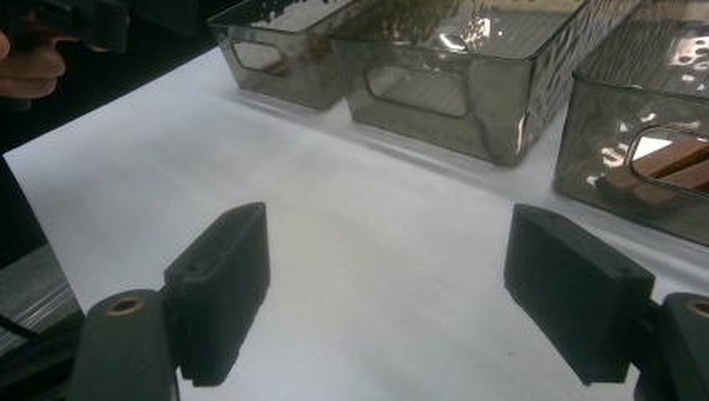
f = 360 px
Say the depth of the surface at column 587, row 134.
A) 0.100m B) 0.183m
B) 0.183m
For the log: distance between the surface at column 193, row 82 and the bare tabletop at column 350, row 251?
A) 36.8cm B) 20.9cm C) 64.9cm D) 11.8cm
A) 36.8cm
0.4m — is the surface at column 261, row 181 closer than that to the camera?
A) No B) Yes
B) Yes
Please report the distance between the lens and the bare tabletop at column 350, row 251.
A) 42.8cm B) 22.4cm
B) 22.4cm
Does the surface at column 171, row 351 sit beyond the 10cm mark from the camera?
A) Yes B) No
B) No
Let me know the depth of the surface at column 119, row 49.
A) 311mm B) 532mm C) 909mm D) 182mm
D) 182mm
